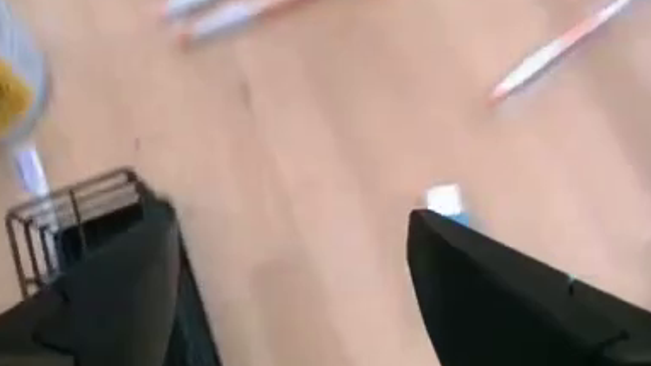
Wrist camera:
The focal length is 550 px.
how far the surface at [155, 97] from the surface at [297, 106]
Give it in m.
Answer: 0.106m
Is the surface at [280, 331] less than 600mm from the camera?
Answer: Yes
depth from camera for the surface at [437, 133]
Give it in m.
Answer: 0.409m
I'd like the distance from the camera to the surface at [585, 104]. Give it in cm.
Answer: 42.4cm
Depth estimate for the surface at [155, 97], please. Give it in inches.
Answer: 15.7in
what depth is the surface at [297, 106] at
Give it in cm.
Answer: 40.5cm
